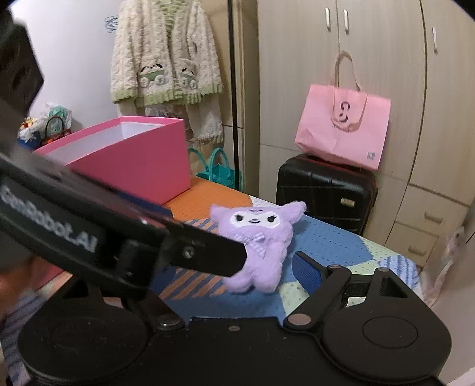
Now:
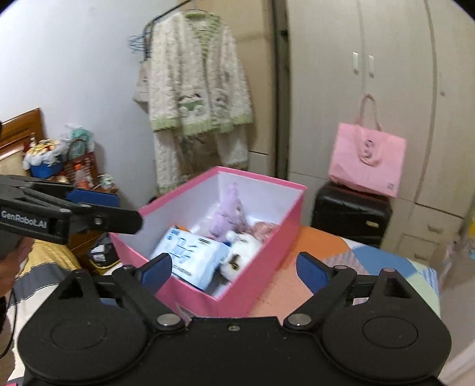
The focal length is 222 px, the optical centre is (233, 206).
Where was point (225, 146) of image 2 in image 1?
[197, 119]
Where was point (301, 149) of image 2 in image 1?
[271, 118]
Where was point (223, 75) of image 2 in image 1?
[191, 46]
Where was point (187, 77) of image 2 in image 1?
[149, 48]
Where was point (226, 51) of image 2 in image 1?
[194, 22]
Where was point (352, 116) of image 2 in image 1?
[325, 78]
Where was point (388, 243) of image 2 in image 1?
[375, 230]
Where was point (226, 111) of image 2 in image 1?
[193, 82]
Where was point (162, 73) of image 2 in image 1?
[122, 46]
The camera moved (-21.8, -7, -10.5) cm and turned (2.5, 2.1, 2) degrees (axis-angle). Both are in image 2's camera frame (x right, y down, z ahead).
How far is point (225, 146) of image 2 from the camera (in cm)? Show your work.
Match in image 1: (197, 119)
Lens distortion: too large to triangulate
Depth by eye ≈ 129.4 cm
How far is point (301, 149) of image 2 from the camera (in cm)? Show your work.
Match in image 1: (271, 118)
Lens distortion: too large to triangulate
Depth by eye ≈ 105.2 cm
